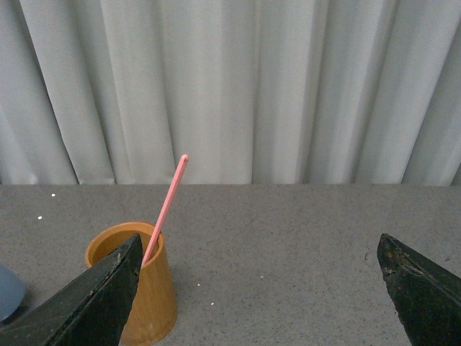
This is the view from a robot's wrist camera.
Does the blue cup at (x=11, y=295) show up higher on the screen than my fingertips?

no

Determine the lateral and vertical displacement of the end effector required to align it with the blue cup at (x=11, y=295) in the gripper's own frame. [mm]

left 274 millimetres, then down 227 millimetres

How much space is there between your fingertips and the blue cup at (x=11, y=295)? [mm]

386 millimetres

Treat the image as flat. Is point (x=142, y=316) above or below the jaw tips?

below

